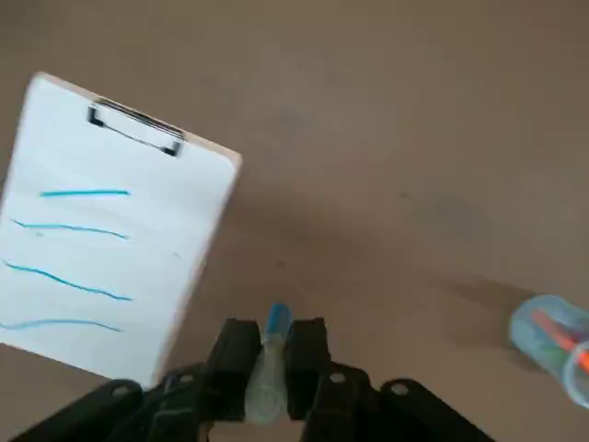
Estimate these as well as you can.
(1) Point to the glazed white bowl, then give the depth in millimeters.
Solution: not visible
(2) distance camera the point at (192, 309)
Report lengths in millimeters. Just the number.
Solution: 418
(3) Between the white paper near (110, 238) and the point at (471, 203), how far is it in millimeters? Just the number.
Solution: 409
